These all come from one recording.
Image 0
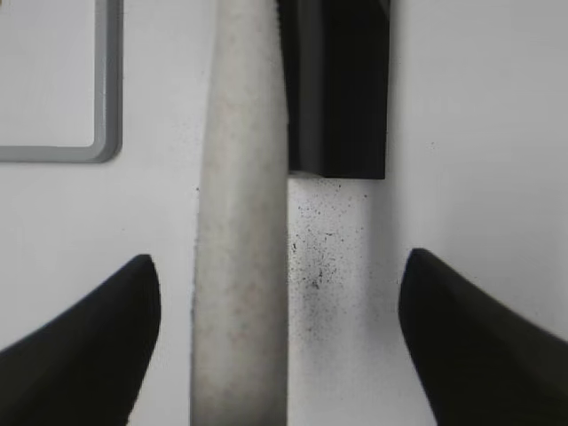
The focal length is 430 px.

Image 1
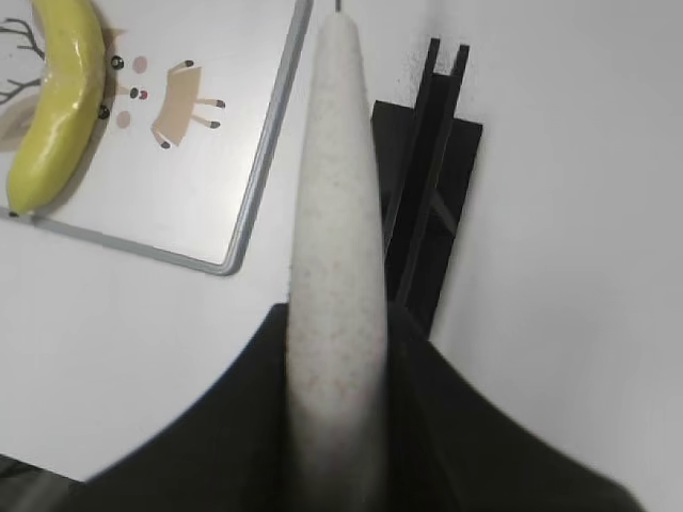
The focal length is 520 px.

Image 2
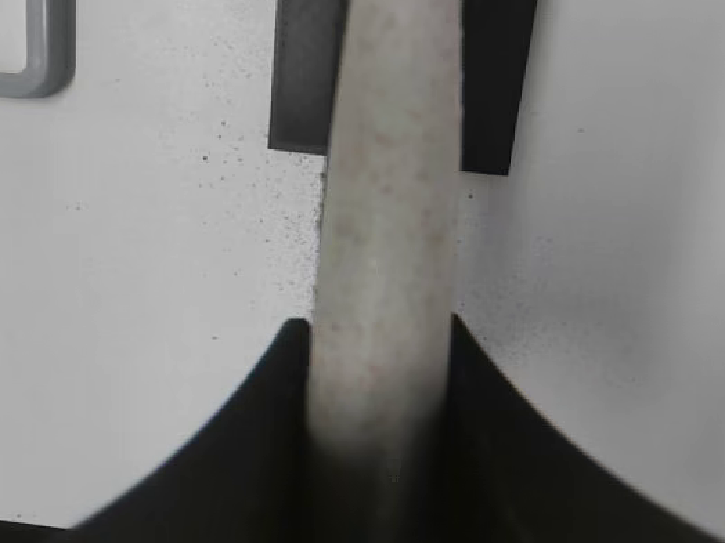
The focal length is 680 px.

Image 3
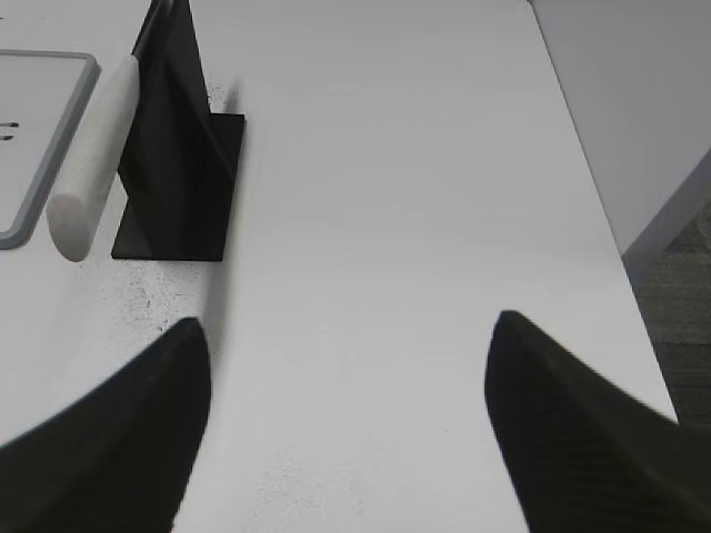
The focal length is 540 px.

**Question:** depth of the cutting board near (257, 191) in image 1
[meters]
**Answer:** Approximately 0.372m

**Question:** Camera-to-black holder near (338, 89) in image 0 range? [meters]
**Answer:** Approximately 0.213m

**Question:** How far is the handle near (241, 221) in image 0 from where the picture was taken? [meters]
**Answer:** Approximately 0.081m

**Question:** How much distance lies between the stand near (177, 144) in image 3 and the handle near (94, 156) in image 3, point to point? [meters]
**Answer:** Approximately 0.124m

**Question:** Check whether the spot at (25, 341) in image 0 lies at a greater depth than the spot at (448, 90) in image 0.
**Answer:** Nope

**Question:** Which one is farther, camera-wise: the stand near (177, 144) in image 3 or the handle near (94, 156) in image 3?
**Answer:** The stand

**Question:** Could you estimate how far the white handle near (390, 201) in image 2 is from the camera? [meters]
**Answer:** Approximately 0.079m

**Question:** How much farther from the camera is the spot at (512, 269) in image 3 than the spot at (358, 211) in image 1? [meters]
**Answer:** 0.304m

